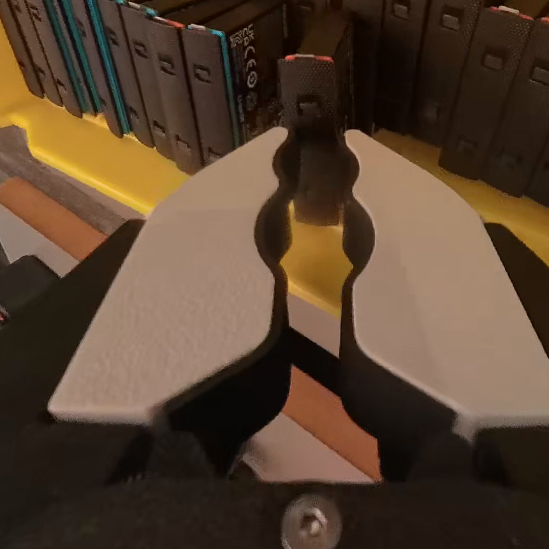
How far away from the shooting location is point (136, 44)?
15.6cm

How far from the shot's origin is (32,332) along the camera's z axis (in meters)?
0.079

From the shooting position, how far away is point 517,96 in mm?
133

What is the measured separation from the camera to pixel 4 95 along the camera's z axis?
8.55 inches

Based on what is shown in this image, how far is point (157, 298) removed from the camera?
82 mm

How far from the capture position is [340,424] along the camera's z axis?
35.8cm
